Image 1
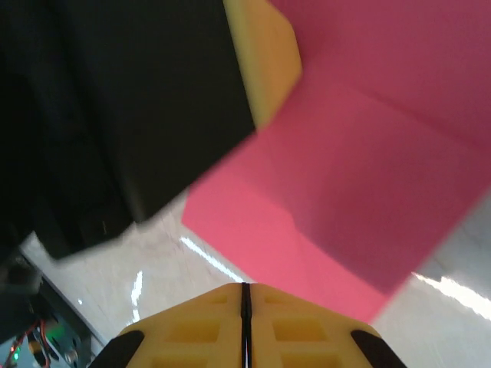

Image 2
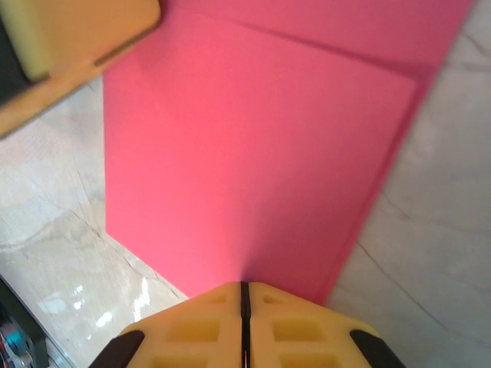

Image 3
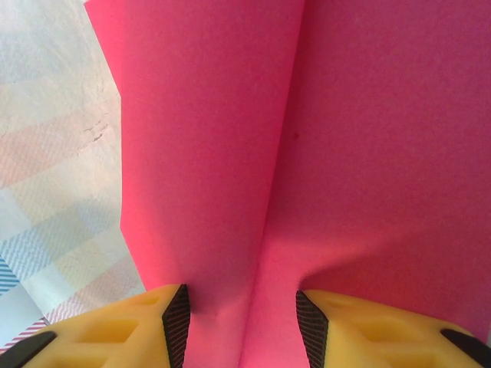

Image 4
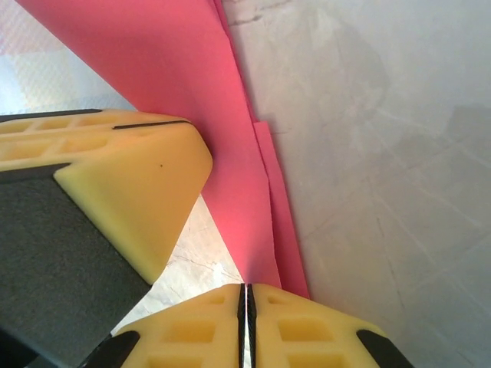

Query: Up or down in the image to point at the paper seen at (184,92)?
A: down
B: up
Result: B
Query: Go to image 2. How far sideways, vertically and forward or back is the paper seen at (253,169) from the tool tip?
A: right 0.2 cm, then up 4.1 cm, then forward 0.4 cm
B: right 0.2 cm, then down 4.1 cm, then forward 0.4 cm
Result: A
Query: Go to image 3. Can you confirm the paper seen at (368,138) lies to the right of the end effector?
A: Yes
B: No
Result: A
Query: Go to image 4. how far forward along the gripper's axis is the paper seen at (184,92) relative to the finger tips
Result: 1.9 cm
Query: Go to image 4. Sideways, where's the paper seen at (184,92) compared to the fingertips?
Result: left 1.8 cm
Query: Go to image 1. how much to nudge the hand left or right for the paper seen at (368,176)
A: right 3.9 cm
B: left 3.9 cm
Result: A
